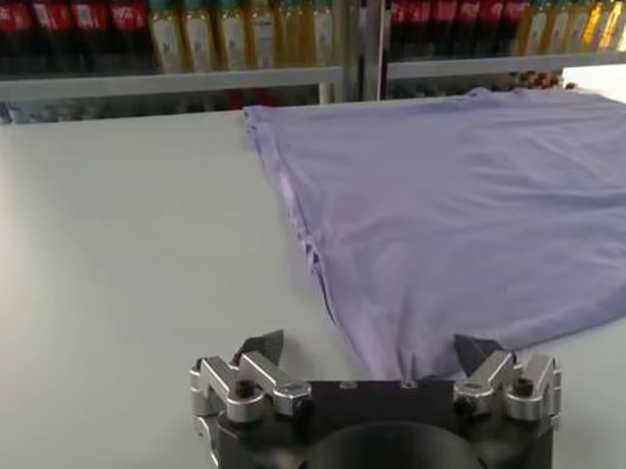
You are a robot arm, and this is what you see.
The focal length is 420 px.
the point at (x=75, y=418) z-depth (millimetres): 202
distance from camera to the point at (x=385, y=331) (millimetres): 230
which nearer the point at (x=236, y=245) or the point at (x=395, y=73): point at (x=236, y=245)
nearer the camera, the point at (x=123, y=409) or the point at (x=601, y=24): point at (x=123, y=409)
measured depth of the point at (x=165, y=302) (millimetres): 266
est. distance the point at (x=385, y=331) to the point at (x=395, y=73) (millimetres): 1006
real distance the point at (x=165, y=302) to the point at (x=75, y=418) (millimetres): 80
